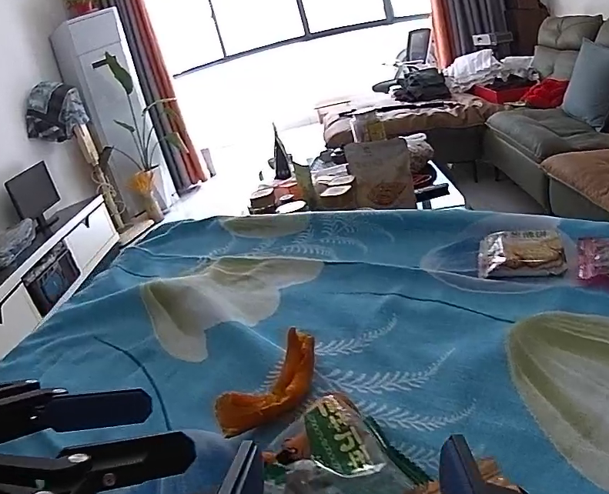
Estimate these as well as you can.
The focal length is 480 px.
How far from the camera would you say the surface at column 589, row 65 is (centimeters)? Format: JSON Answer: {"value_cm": 172.4}
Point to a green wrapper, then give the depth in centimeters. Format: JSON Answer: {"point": [346, 450], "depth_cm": 16.8}
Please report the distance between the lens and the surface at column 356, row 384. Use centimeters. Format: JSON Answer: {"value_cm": 24.0}
